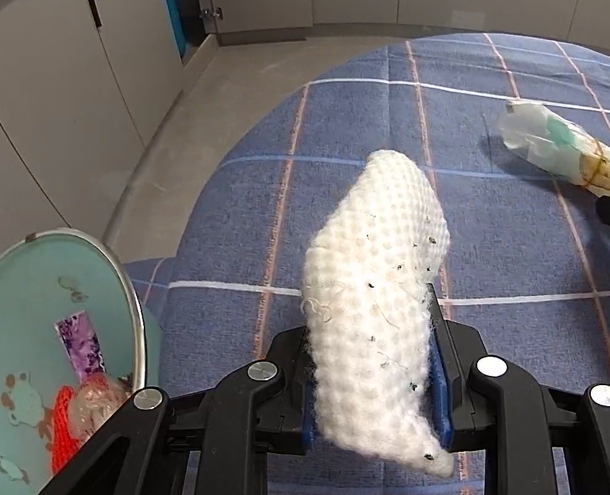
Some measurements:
### I'd like the distance from the camera to the spot at (294,203).
a) 220 mm
b) 461 mm
a

### Which is nearer in depth, the spot at (143,165) or the spot at (387,294)?
a) the spot at (387,294)
b) the spot at (143,165)
a

### What depth would a depth sensor at the camera report for the spot at (83,229)?
a) 451 mm
b) 851 mm
b

### Which is the more faraway one, the spot at (437,118) or the spot at (100,100)?
a) the spot at (100,100)
b) the spot at (437,118)
a

### What's the z-distance of the spot at (97,14) from the camera?
a) 736 mm
b) 1517 mm
a

### Give me the direct distance from the spot at (97,14) to the spot at (143,165).
a) 514 mm
b) 777 mm
a

